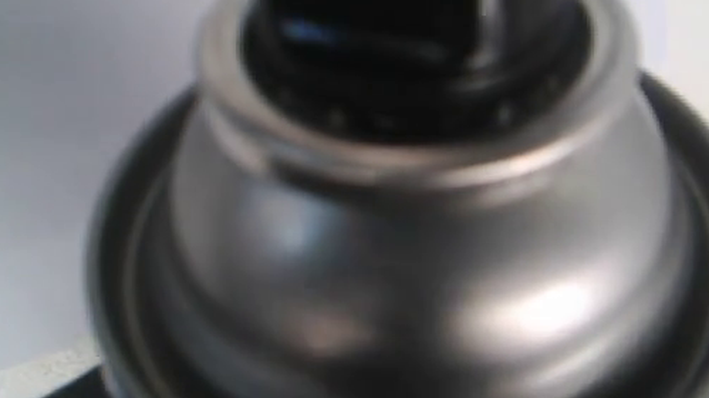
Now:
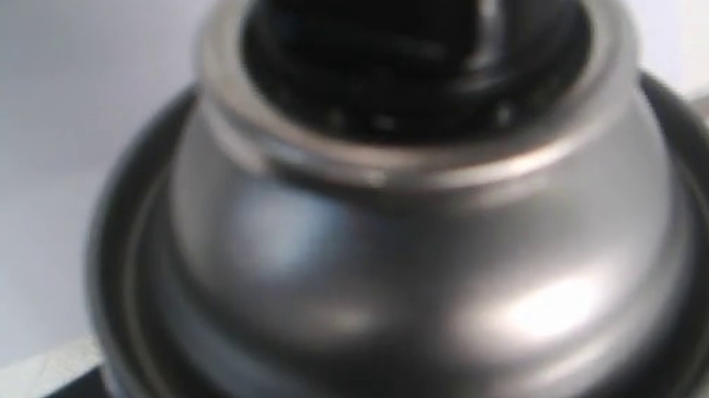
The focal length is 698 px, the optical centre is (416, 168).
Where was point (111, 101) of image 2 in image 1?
[105, 98]
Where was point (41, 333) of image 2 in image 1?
[6, 345]
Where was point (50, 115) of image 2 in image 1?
[38, 108]
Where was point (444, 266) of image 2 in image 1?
moved
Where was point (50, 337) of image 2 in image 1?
[15, 351]
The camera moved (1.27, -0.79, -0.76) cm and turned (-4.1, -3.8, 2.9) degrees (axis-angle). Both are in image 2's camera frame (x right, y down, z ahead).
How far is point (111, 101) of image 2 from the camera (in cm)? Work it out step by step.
Same point in image 1: (105, 98)
Lens distortion: small
Corrected for the turn = (105, 98) rotated by (4.1, 3.8, -2.9) degrees = (152, 64)
Shift in x = 152 - 111 = 41 px
Pixels from centre = 152 - 416 = -264 px
Depth = (focal length * move right - pixels from centre * move ahead) / shift = (698 * 1.27 - (-264) * (-0.76)) / 41 = (886.46 - 200.64) / 41 = 685.82 / 41 = 16.7 cm
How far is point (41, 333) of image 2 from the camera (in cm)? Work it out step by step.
Same point in image 1: (6, 345)
Lens distortion: small
Corrected for the turn = (6, 345) rotated by (4.1, 3.8, -2.9) degrees = (80, 306)
Shift in x = 80 - 41 = 39 px
Pixels from centre = 80 - 416 = -336 px
Depth = (focal length * move right - pixels from centre * move ahead) / shift = (698 * 1.27 - (-336) * (-0.76)) / 39 = (886.46 - 255.36) / 39 = 631.1 / 39 = 16.2 cm
